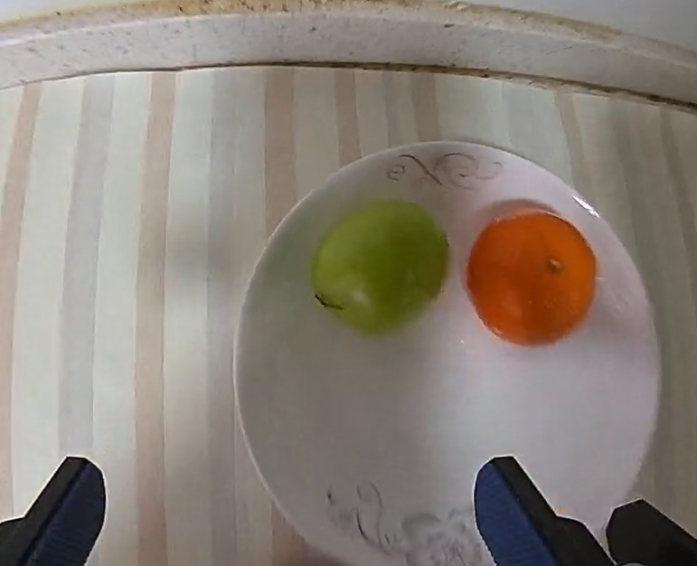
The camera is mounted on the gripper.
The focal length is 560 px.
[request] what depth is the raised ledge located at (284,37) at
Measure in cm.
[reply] 27.7 cm, roughly.
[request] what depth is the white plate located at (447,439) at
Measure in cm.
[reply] 25.4 cm, roughly.
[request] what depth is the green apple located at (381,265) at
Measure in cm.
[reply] 22.0 cm, roughly.
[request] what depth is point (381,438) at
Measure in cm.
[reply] 24.9 cm, roughly.
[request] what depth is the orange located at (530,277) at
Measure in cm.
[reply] 23.1 cm, roughly.
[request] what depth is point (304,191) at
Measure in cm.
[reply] 28.1 cm, roughly.
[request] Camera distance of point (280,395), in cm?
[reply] Around 23.1 cm.
